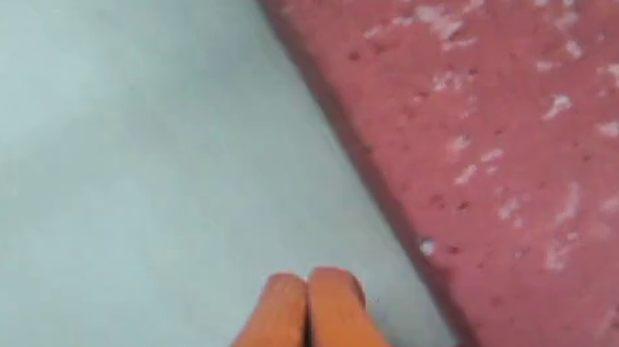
<question>how much left or right till im lined up with the brick @ column 526, row 82</question>
<answer>3.5 centimeters to the right</answer>
<question>how far away is the brick @ column 526, row 82 from the camera in this shot</question>
<answer>~10.7 centimeters</answer>
